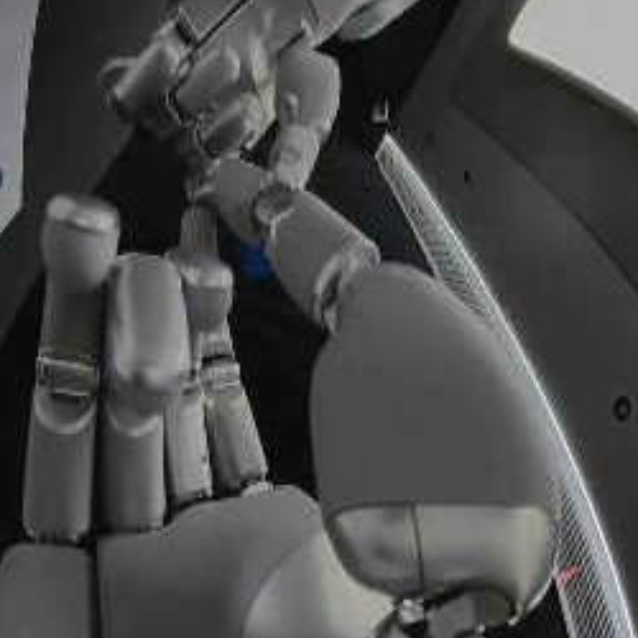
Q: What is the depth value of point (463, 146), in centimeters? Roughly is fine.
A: I'd say 194 centimeters.
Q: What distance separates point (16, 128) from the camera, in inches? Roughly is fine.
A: Somewhere near 7 inches.
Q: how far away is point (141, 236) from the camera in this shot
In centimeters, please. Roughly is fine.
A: Point (141, 236) sits about 92 centimeters away.
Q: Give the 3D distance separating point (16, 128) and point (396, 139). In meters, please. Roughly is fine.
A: approx 2.79 meters
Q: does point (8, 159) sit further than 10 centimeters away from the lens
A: yep
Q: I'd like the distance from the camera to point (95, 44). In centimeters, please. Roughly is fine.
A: Around 26 centimeters.
